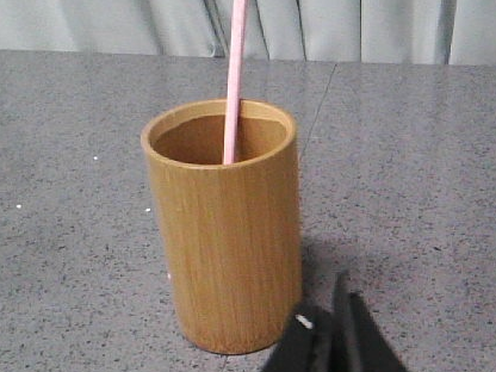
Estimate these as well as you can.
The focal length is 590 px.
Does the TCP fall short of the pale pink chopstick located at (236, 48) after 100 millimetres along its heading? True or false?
True
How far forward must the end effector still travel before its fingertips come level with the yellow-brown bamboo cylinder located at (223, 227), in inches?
Around 6.7 inches
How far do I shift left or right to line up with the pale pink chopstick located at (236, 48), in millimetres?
Left by 50 millimetres
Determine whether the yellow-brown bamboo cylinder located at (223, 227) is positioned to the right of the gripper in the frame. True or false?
False
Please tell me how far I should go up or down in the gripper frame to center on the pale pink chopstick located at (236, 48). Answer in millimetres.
Up by 27 millimetres
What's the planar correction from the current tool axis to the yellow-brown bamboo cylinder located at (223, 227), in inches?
Left by 2.0 inches and down by 2.1 inches
